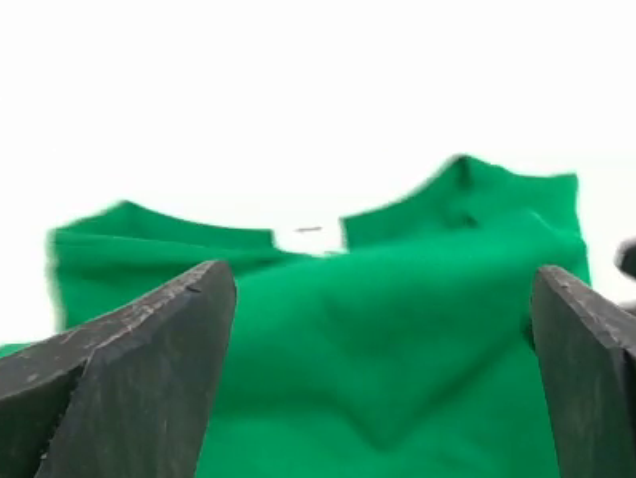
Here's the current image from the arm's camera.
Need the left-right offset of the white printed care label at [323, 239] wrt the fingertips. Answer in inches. left 1.3
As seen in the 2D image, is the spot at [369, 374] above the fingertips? no
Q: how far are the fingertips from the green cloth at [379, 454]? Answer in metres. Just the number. 0.132
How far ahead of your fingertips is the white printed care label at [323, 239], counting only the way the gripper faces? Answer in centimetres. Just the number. 9.9
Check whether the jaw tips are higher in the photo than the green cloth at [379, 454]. yes
